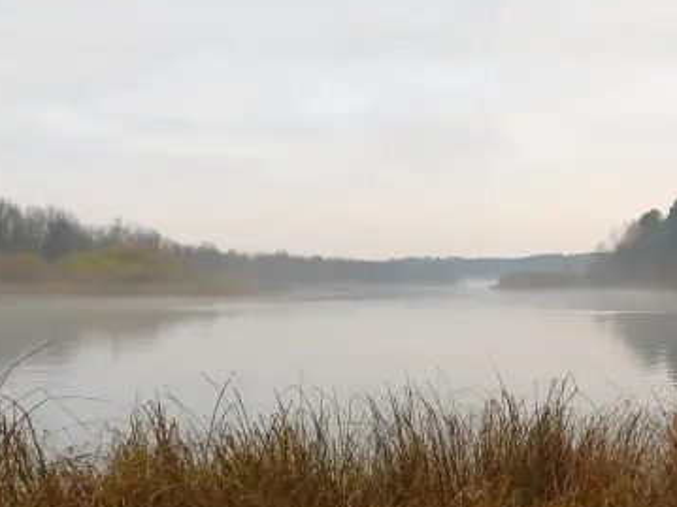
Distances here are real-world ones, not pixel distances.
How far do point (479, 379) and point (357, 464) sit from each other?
722 cm

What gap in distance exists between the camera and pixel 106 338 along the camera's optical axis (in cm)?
2292

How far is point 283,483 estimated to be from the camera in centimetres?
361

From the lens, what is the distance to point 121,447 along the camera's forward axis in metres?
4.01

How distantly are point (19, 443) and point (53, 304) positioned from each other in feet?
154

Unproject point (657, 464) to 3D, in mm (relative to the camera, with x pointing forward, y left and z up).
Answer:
(4081, -1383, -923)

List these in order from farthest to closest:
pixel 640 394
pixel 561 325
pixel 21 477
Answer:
pixel 561 325
pixel 640 394
pixel 21 477

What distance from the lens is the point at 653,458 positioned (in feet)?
13.6

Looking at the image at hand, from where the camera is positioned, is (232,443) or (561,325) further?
(561,325)

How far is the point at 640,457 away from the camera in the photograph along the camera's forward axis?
4112mm

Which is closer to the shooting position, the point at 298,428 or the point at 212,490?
the point at 212,490

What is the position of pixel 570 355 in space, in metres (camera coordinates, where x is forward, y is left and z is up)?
(15.10, -3.67, -1.62)

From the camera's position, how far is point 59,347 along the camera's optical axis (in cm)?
1973

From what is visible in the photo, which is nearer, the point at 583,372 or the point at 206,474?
the point at 206,474

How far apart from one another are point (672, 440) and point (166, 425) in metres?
2.23

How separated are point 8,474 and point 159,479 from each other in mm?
472

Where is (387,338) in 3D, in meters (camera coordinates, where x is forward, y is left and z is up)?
(20.31, -1.05, -1.77)

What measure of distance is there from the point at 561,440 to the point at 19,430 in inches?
79.8

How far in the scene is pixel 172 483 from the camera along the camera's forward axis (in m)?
3.41

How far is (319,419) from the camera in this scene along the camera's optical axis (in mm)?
4328

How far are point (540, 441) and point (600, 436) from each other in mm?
473

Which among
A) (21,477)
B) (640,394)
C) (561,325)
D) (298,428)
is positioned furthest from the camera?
(561,325)

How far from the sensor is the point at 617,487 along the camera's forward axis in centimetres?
343
